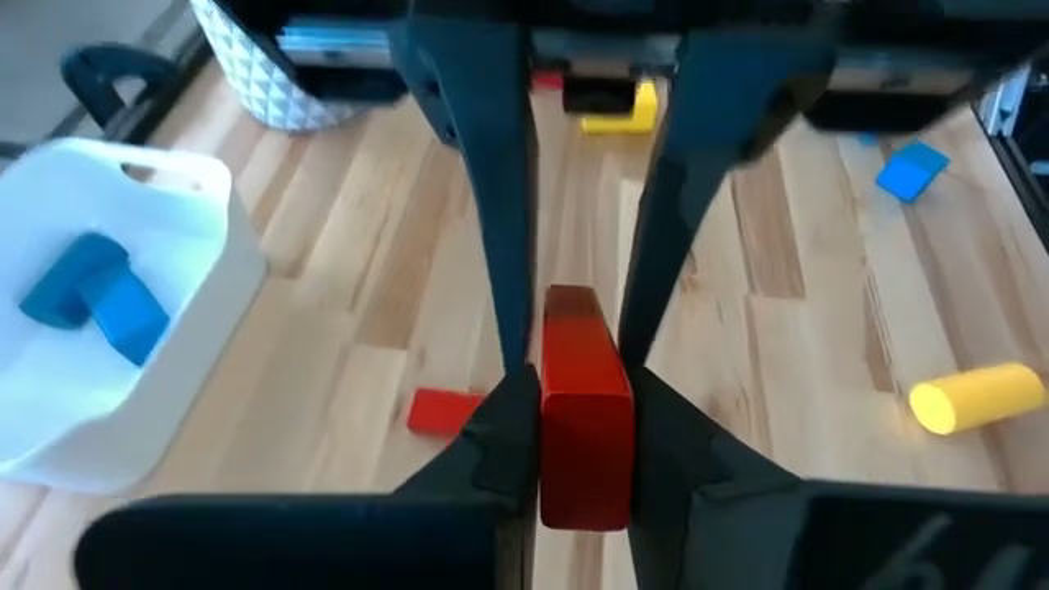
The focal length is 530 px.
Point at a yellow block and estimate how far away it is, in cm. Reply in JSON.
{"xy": [959, 402], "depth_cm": 29.4}
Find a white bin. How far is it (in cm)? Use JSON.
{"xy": [63, 204], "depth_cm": 34.7}
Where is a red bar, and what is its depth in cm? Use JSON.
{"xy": [587, 400], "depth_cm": 8.0}
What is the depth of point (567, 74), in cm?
13.3
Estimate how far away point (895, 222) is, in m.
0.41
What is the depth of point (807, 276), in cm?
37.7
